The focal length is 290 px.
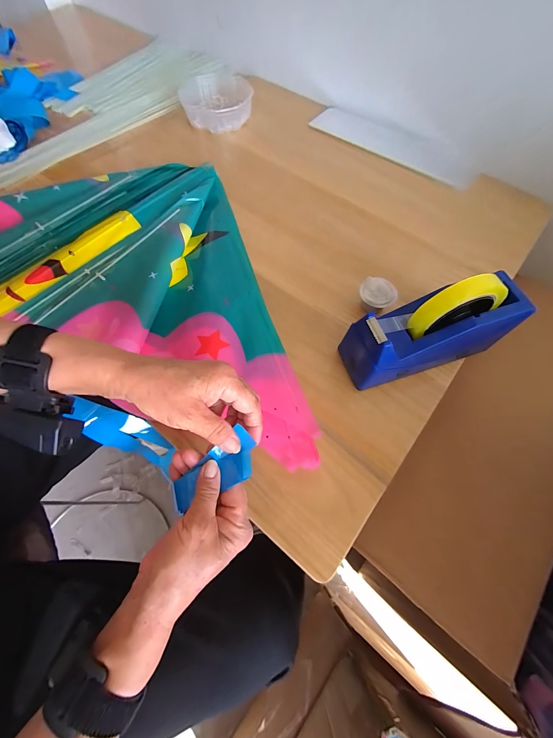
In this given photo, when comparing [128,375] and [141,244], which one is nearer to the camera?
[128,375]

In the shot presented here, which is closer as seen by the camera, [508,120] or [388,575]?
[388,575]

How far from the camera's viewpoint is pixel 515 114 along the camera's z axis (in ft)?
1.80

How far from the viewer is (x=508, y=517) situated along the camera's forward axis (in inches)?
13.39

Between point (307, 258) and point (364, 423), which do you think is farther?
point (307, 258)

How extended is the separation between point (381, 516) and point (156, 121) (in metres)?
0.91

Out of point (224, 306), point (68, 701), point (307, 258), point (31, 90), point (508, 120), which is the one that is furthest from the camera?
point (31, 90)

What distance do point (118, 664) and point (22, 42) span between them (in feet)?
6.15

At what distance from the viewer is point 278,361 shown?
14.11 inches

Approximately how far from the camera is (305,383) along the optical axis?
0.39 meters

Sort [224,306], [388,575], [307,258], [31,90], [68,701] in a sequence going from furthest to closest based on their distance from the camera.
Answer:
[31,90] > [307,258] > [224,306] > [388,575] > [68,701]

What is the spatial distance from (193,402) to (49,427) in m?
0.12

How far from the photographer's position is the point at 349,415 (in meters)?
0.37

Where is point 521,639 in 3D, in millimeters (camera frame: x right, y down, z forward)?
(241, 266, 281)

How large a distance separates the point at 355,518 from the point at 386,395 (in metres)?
0.15

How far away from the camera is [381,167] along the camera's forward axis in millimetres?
593

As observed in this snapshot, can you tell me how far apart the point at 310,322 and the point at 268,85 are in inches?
28.65

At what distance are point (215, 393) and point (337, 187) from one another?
52.0 cm

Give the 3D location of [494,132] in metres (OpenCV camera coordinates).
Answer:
(0.446, -0.485, 0.585)

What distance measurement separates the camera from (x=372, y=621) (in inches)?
26.59

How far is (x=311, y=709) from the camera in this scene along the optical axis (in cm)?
42.0

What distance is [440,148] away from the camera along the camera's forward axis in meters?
0.65

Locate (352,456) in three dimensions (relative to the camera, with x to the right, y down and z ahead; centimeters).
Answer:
(9.2, 10.6, 34.6)
